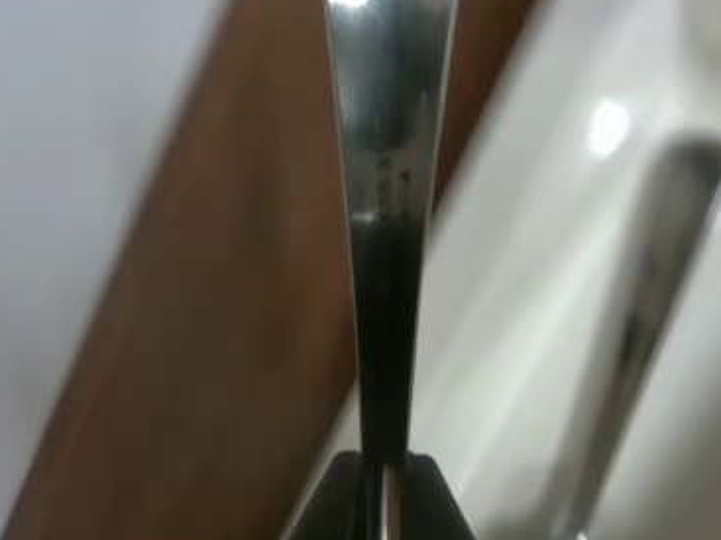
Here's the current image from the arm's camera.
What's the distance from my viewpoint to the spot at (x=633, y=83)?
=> 0.161 m
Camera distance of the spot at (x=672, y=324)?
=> 0.179 m
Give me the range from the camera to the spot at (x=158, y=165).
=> 0.306 m
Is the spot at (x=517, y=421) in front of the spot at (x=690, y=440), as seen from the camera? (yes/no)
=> no
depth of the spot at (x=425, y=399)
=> 0.177 m
